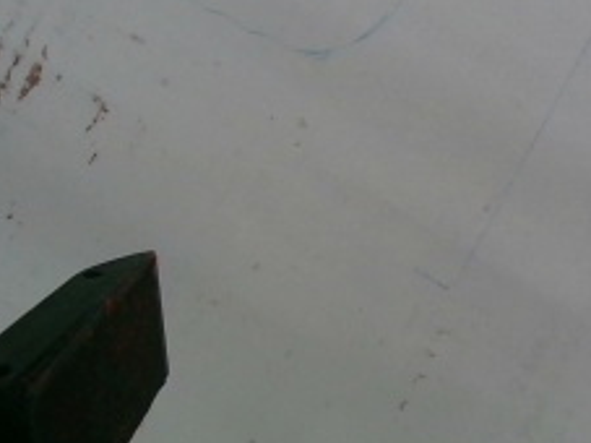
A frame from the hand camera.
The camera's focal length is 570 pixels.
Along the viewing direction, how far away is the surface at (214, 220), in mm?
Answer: 225
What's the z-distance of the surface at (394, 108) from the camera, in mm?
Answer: 217
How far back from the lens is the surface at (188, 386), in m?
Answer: 0.217
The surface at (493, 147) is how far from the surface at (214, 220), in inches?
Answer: 4.3
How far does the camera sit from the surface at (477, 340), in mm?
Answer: 198
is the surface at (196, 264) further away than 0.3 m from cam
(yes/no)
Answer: No
